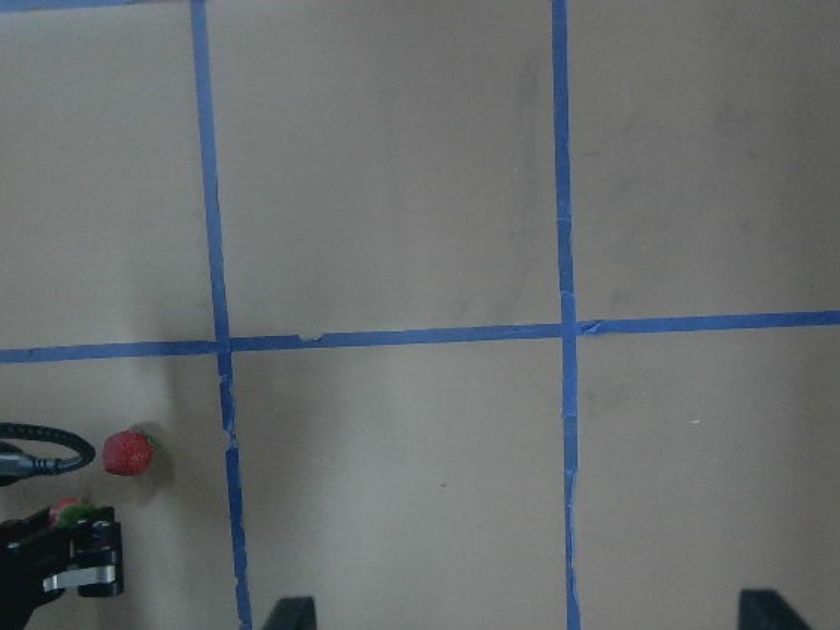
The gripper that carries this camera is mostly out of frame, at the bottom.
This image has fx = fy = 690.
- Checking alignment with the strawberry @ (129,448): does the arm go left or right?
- left
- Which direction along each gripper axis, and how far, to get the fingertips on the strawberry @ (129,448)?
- left: 24.6 cm, then down: 3.3 cm, then forward: 30.2 cm
